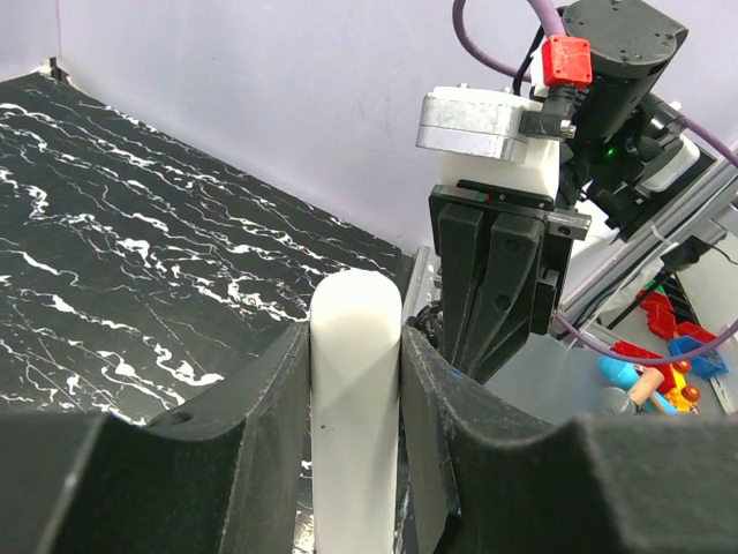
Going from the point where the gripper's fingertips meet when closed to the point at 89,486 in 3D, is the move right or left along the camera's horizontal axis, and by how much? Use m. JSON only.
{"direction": "left", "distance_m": 0.017}

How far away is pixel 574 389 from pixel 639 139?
55.9 cm

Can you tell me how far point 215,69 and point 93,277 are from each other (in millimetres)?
400

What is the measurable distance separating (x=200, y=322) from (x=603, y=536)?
57.0cm

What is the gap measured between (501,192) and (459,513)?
191 millimetres

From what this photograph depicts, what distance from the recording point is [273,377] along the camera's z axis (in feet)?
0.312

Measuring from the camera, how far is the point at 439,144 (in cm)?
18.9

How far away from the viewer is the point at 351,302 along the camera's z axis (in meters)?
0.131

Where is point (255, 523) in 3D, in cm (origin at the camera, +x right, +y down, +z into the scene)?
(-1.6, 3.8, 7.0)

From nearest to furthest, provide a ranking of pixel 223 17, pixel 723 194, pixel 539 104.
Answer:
1. pixel 539 104
2. pixel 723 194
3. pixel 223 17

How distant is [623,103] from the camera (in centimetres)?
23.0

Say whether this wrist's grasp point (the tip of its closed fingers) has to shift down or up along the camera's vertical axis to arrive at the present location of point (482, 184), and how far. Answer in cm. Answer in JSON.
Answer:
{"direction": "up", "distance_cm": 6.7}

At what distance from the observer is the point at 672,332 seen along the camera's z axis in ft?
8.477

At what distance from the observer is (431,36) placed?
2.050 feet

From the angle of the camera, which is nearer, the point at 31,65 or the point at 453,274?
the point at 453,274

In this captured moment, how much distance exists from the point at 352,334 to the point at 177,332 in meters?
0.461

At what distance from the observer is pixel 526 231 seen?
0.694ft

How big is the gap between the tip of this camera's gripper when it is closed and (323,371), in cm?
2.0

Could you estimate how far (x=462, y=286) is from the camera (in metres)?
0.242

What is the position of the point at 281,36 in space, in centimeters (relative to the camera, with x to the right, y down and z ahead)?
(-11.9, -36.8, 67.7)

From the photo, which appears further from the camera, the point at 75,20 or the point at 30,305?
the point at 75,20

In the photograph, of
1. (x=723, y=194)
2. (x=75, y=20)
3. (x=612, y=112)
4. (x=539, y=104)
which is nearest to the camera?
(x=539, y=104)

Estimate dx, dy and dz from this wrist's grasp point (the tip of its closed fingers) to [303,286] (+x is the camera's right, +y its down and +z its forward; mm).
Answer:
(-81, -9, 514)

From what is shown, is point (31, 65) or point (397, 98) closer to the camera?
point (397, 98)

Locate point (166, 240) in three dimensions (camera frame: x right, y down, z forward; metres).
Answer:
(-0.269, -0.055, 0.624)

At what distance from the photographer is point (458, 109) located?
183 millimetres

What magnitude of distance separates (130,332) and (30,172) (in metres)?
0.299
